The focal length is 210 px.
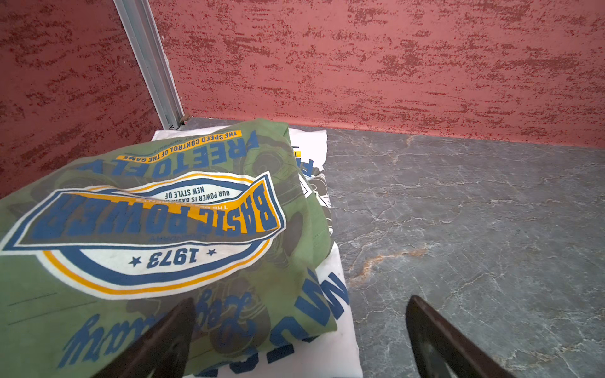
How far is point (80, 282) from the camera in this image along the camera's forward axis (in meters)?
0.132

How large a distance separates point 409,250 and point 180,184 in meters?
0.252

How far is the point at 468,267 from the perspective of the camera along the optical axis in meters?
0.221

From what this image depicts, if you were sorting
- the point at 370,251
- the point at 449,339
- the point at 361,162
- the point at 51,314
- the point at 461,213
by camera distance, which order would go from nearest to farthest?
1. the point at 449,339
2. the point at 51,314
3. the point at 370,251
4. the point at 461,213
5. the point at 361,162

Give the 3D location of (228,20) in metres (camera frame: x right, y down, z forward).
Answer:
(-0.119, -0.261, 0.353)

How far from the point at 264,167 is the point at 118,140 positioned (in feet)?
0.943

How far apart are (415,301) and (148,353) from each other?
0.098 m

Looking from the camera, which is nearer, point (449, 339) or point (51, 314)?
point (449, 339)

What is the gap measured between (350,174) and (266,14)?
0.276 m

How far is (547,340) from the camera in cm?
17.7

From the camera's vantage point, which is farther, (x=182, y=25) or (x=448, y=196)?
(x=182, y=25)

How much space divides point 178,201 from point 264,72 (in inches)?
11.56

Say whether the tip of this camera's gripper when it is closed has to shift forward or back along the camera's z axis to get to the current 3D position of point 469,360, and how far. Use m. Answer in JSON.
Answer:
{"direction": "back", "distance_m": 0.033}

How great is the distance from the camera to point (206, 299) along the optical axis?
0.137 m

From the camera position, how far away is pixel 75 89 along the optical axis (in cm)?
27.1

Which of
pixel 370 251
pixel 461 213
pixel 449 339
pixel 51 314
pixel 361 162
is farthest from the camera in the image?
pixel 361 162

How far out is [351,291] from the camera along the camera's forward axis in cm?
19.9

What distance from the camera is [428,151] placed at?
0.374 m

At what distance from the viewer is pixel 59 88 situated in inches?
9.94

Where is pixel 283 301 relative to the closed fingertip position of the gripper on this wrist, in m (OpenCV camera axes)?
(-0.011, 0.019, 0.046)

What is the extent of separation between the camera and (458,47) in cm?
34.4

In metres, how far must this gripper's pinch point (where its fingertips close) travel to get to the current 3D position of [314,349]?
0.076

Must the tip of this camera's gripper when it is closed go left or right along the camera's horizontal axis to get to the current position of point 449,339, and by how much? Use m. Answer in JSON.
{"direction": "right", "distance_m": 0.049}

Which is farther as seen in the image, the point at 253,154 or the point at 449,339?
the point at 253,154

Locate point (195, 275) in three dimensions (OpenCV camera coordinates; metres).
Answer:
(-0.073, 0.057, 0.147)

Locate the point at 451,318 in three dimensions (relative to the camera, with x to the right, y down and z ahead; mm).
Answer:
(134, 108, 187)

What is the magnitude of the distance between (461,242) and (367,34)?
1.041 feet
